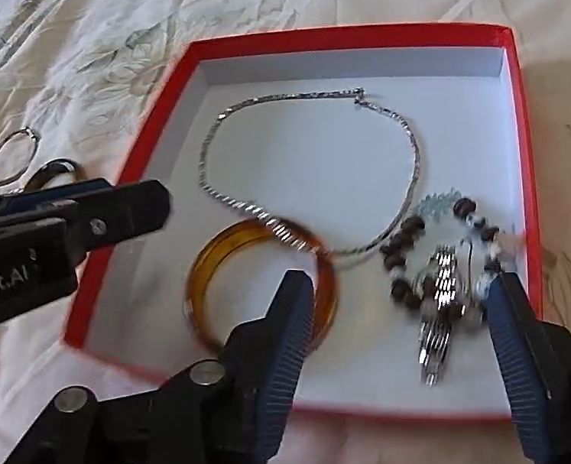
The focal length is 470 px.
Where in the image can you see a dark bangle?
(53,172)

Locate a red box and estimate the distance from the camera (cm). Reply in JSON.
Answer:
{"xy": [465, 132], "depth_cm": 23.7}

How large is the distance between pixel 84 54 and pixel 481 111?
40.4cm

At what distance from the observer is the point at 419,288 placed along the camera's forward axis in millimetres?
201

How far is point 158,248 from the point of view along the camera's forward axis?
10.32 inches

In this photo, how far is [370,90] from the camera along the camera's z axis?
273 millimetres

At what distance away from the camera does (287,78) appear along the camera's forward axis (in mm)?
295

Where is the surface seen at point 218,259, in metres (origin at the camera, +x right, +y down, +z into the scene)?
(-0.034, 0.014, 0.241)

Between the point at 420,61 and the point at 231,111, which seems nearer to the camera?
the point at 420,61

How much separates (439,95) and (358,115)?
0.160 ft

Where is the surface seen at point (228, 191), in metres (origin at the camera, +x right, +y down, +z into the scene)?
(-0.032, -0.022, 0.267)

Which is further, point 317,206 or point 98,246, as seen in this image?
point 317,206

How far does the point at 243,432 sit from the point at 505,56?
0.789ft

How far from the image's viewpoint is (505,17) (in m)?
0.26

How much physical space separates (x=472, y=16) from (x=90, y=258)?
0.28 meters

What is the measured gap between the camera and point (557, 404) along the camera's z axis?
0.07m

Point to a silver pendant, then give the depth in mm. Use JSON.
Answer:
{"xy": [442, 298], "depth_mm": 191}

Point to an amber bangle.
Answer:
[206,261]

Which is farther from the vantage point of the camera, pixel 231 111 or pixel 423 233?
pixel 231 111

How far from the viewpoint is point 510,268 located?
0.615 feet

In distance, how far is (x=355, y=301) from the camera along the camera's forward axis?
21.2 cm

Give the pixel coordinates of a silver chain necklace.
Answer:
[206,168]

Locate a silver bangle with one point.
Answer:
(14,156)
